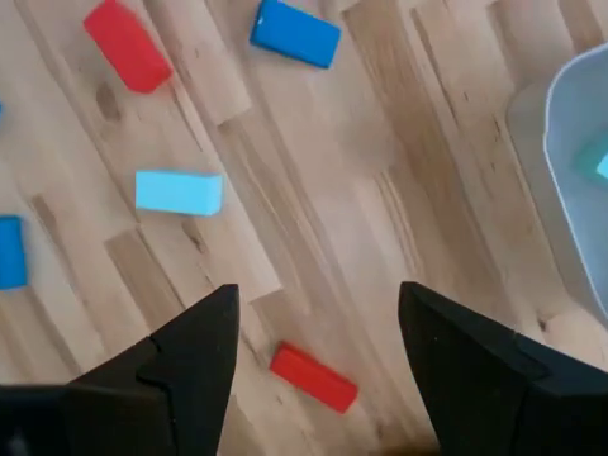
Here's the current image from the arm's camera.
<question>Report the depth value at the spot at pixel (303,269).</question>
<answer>The spot at pixel (303,269) is at a depth of 34.7 cm.</answer>
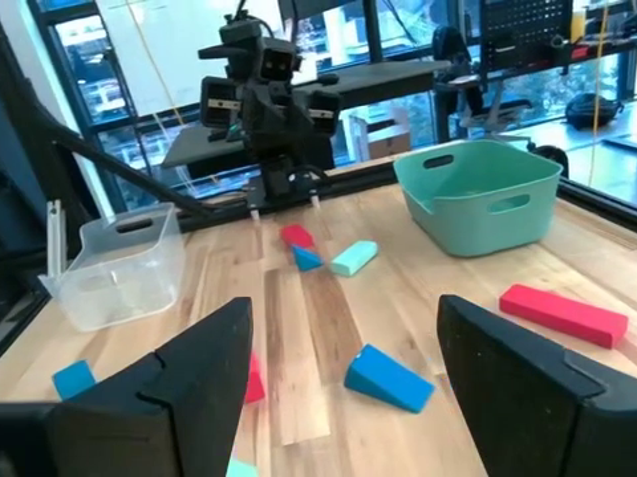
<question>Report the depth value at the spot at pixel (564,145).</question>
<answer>The spot at pixel (564,145) is at a depth of 343.0 cm.</answer>
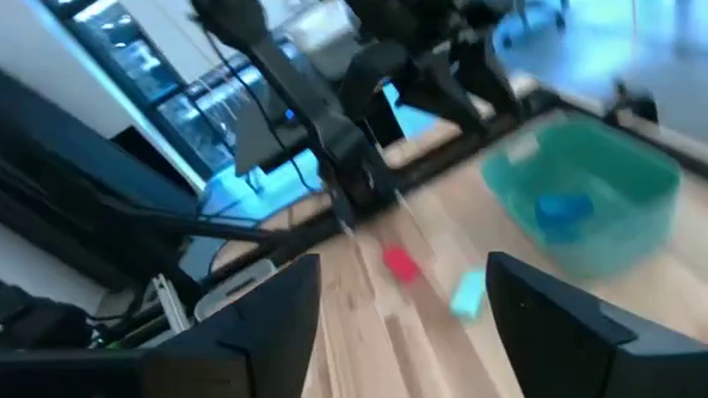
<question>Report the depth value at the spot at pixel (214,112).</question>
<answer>The spot at pixel (214,112) is at a depth of 344.3 cm.</answer>
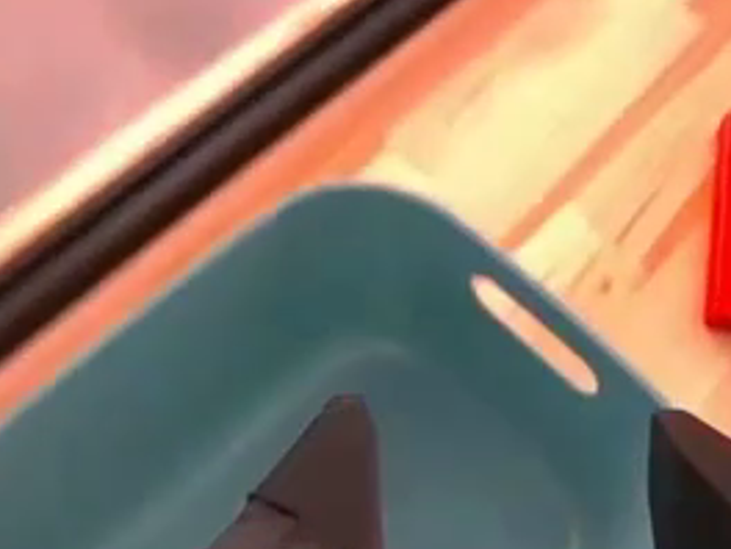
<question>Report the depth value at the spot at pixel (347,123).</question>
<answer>The spot at pixel (347,123) is at a depth of 36.2 cm.</answer>
